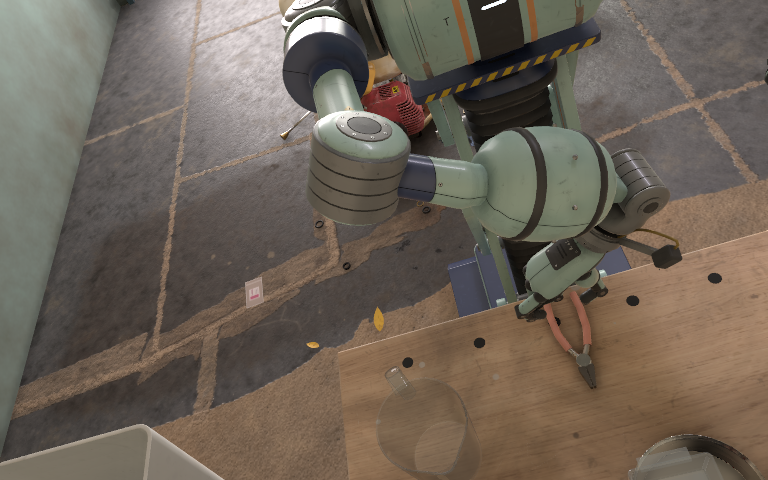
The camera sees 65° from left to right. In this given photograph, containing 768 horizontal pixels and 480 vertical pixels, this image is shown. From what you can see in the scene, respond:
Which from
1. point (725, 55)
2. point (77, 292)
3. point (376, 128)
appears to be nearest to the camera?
point (376, 128)

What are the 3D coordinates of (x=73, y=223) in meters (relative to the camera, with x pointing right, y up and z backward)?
(-1.543, 0.082, -2.979)

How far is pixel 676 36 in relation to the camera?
239.0cm

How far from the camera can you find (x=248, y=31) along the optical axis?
349.5 centimetres

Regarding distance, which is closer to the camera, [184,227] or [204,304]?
[204,304]

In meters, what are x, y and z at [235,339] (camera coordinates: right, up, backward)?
(-0.555, -0.372, -2.238)

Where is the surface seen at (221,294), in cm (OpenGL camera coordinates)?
(-64.8, -21.7, -238.9)

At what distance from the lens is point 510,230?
1.972ft

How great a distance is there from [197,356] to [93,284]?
2.515 feet

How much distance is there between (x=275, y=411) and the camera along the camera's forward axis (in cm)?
201.0

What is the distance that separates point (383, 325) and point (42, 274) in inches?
68.22

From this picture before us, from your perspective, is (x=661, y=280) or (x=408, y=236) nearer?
(x=661, y=280)

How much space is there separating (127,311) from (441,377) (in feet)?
6.412

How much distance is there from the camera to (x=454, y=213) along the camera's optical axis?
7.359 ft

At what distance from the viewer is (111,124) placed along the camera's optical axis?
3.398 m

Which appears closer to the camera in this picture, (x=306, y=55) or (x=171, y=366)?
(x=306, y=55)

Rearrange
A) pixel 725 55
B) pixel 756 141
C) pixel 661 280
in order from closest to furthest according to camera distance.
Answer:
pixel 661 280 → pixel 756 141 → pixel 725 55

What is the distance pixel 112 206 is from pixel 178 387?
1190 mm

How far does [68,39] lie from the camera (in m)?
3.533

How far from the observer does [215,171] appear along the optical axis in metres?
2.849

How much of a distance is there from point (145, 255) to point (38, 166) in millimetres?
830

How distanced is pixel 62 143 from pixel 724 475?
10.994ft

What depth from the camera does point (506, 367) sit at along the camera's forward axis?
91.2cm
